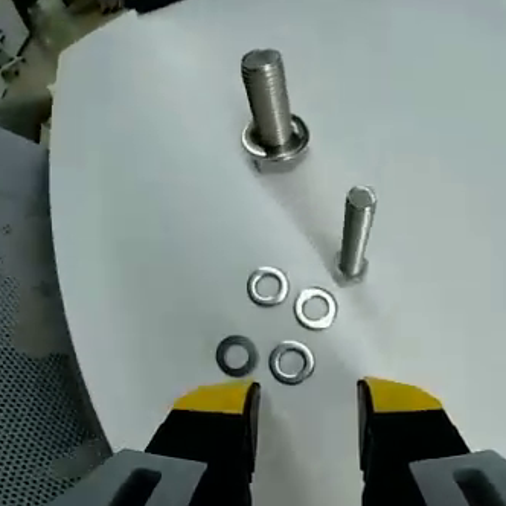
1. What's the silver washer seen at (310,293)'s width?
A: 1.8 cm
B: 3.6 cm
A: 1.8 cm
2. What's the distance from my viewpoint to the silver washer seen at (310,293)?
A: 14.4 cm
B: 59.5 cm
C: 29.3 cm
A: 14.4 cm
